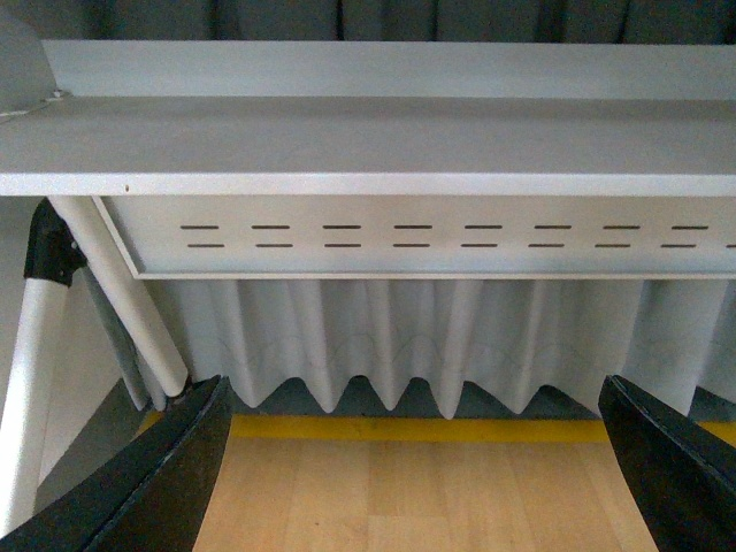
the spot at (703,335) depth from viewpoint	66.1 cm
camera range to the white table leg at (115,288)	54.2 cm
the spot at (156,395) camera range	75.0 cm
viewer distance to the spot at (450,235)	52.9 cm
3D dist the spot at (58,222) to the white table leg at (115,288)	9.4 cm
the spot at (58,222) camera distance	49.4 cm
the spot at (77,524) to the spot at (254,248) straight line	49.6 cm
3D distance between the spot at (236,349) and the spot at (450,235)	39.4 cm
